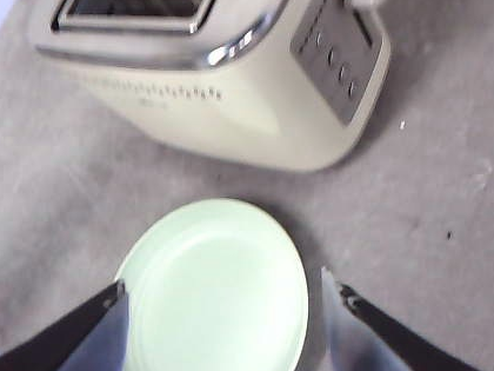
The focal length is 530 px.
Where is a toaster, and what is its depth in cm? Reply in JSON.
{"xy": [241, 57], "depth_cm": 31.5}
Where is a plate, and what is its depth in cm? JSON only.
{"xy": [213, 276], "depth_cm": 47.0}
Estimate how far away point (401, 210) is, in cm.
40.5
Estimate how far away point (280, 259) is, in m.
0.436
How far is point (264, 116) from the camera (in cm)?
36.4
